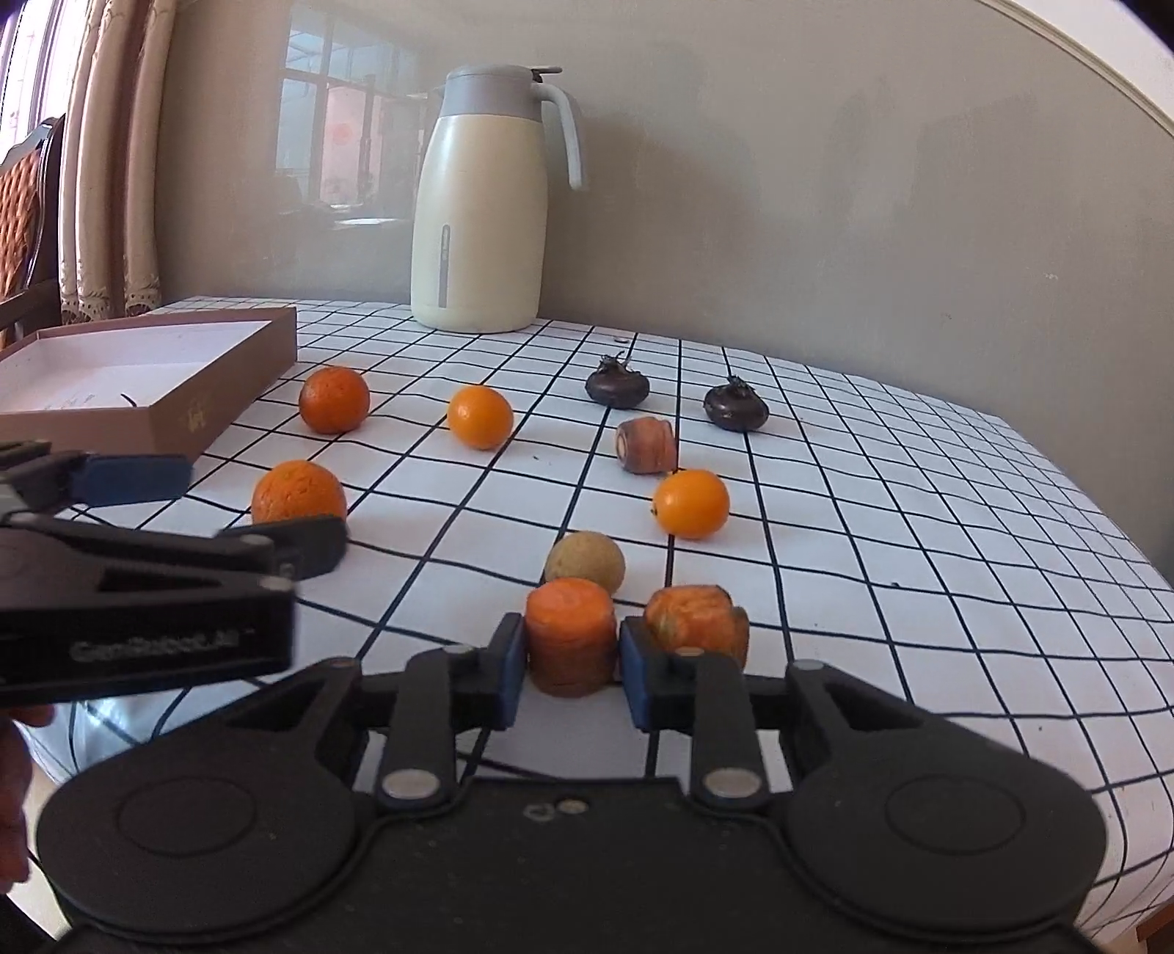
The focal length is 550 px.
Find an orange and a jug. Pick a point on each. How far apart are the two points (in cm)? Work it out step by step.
Orange: at (690, 501), depth ≈ 22.8 cm
Jug: at (478, 233), depth ≈ 45.5 cm
Difference across the image ≈ 27.8 cm
Depth difference = 45.5 − 22.8 = 22.7 cm
Straight-line distance = √(difference across the image² + depth difference²) = √(27.8² + 22.7²) = 35.9 cm
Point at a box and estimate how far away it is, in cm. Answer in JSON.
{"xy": [152, 382], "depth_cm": 34.0}
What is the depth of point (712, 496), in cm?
22.9
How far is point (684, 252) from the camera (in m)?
0.55
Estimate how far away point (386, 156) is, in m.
0.55
